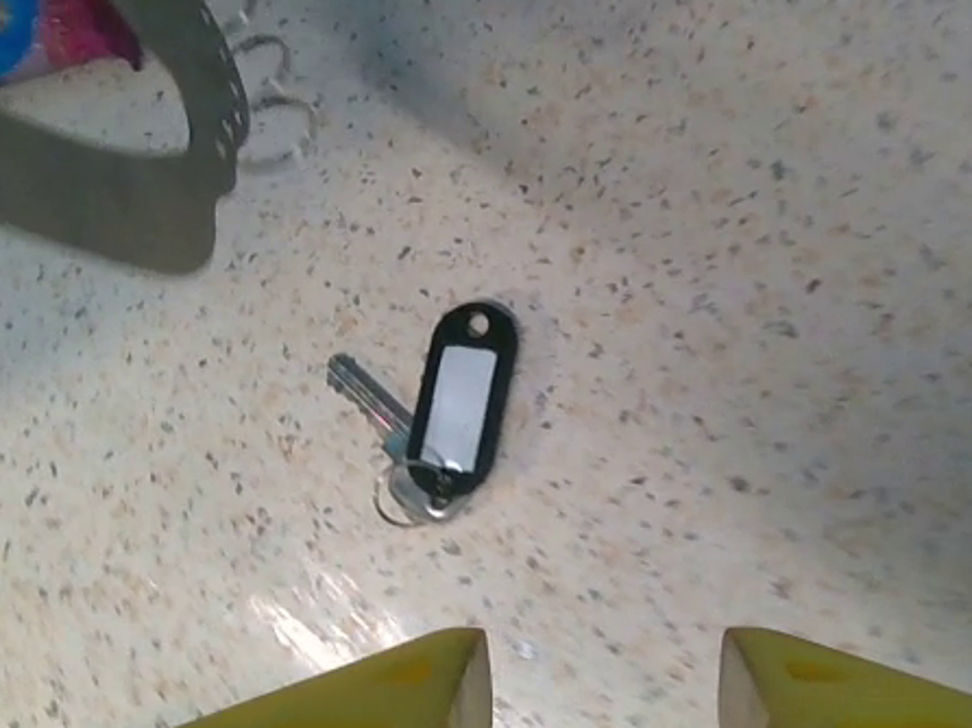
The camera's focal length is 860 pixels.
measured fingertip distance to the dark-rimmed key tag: 0.119 m.
